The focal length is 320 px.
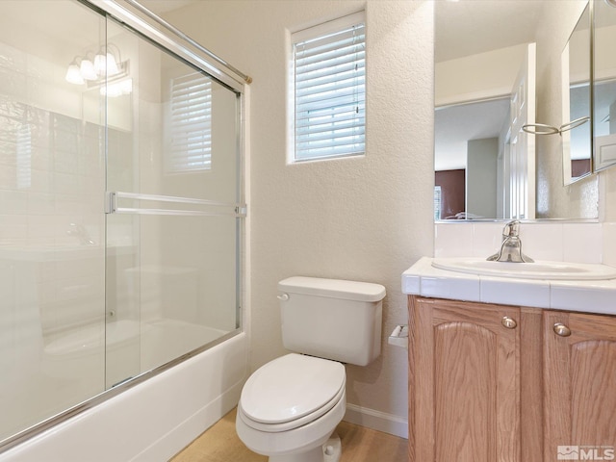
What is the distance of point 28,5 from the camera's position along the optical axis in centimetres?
163

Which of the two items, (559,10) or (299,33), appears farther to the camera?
(299,33)

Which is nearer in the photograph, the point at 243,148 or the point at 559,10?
the point at 559,10

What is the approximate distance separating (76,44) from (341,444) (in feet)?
7.82

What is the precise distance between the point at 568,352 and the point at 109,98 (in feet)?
7.00

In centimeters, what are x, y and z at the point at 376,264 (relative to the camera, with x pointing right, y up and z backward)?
(35, -17, -160)

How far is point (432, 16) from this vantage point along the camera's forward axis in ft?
4.86

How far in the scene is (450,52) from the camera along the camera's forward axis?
147 centimetres

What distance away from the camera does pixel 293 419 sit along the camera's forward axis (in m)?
1.04

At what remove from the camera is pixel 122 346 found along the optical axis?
1514 millimetres

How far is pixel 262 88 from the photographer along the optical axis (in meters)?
1.89

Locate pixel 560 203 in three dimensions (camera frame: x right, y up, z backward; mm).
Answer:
(1056, 115, -1320)

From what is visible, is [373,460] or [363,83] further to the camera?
[363,83]

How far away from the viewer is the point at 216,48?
202 cm

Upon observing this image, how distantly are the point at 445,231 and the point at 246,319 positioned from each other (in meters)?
1.23

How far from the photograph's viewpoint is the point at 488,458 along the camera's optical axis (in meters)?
0.95

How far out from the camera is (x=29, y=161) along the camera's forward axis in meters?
1.53

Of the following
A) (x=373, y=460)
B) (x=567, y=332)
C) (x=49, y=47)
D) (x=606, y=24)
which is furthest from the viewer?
(x=49, y=47)

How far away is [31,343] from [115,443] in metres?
0.71

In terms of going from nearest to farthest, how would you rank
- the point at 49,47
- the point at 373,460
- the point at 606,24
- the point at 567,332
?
the point at 567,332 → the point at 606,24 → the point at 373,460 → the point at 49,47

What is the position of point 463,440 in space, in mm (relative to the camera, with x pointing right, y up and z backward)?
(480, -647, -976)

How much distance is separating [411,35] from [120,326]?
6.66 ft

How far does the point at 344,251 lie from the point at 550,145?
1013mm
